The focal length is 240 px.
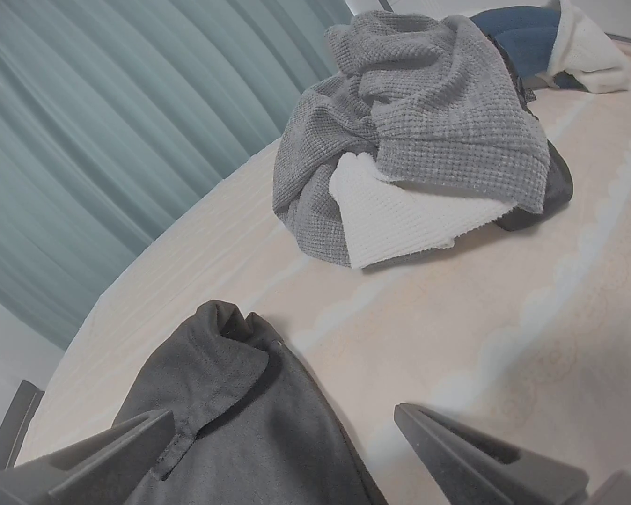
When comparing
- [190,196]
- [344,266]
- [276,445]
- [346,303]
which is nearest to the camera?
[276,445]

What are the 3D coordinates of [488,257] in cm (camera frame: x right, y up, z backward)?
(9.5, 0.0, -12.1)

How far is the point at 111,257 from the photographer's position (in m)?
1.25

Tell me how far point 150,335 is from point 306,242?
0.25 meters

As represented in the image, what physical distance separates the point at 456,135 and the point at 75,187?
68.36 inches

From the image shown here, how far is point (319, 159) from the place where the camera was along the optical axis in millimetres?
194

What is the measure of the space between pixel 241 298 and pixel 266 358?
0.10 metres

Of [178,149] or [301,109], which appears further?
[178,149]

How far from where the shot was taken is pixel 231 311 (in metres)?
0.15

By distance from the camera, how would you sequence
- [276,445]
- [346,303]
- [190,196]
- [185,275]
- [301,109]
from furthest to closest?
[190,196] → [185,275] → [301,109] → [346,303] → [276,445]

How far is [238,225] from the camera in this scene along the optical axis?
374mm

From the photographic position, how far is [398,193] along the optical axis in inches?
5.21

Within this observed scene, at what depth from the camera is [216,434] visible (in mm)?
101

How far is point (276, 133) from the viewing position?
1.24 m

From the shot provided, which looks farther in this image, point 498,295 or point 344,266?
point 344,266

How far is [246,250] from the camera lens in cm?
28.3

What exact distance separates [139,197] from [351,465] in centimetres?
154.3

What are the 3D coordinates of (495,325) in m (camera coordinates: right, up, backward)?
(0.082, -0.030, -0.094)

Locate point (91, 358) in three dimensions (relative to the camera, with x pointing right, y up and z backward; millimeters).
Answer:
(-497, -223, -364)

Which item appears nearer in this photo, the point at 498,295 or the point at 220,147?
the point at 498,295

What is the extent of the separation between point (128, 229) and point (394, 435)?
1.64 m

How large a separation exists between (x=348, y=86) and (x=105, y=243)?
5.564 ft

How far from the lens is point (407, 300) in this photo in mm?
129
